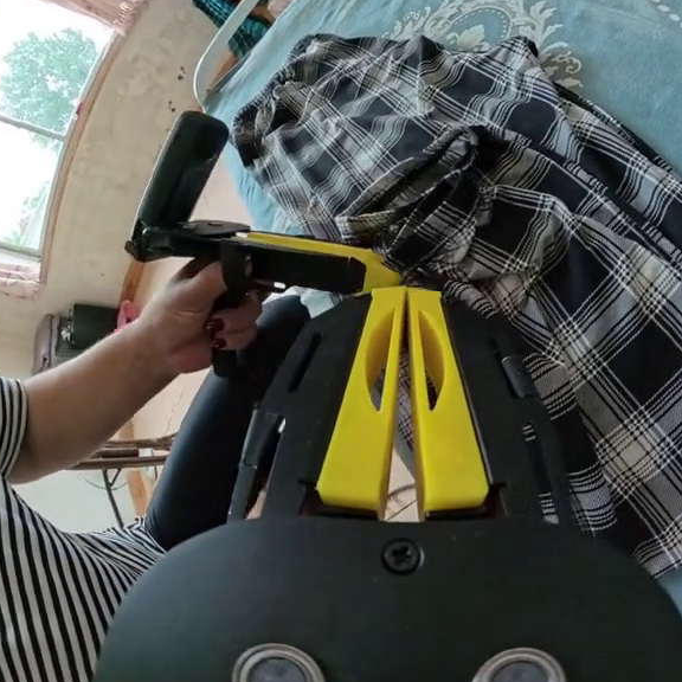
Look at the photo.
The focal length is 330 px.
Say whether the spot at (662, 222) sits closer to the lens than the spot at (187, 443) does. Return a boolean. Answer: true
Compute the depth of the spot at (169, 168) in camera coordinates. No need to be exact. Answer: 0.18 metres
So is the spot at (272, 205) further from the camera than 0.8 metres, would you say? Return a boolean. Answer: false
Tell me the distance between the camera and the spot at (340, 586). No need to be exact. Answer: 0.05 metres
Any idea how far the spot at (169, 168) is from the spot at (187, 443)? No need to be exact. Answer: 0.24 metres
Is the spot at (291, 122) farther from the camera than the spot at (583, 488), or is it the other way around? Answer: the spot at (291, 122)
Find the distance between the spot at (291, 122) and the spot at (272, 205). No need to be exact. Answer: 0.10 metres
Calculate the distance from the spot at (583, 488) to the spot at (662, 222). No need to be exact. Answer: 0.14 metres
